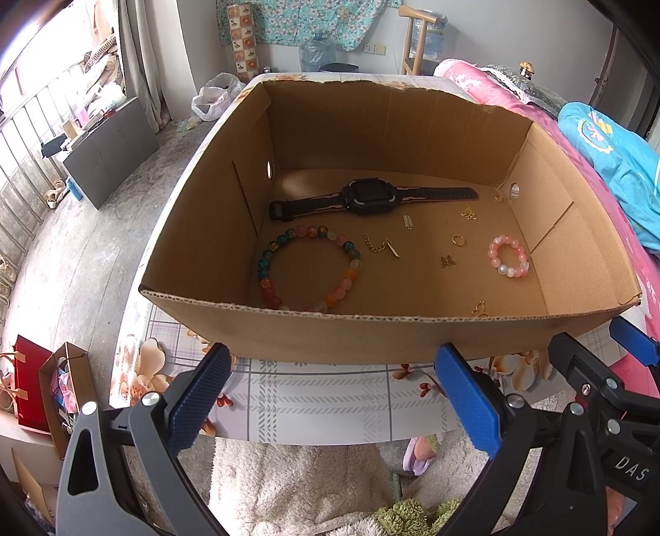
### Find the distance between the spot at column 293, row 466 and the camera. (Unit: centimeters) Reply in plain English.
Its depth is about 17.2 centimetres.

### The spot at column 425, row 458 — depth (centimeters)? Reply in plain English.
It's 45.3 centimetres away.

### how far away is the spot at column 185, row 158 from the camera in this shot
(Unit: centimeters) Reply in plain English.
Looks like 106.1 centimetres.

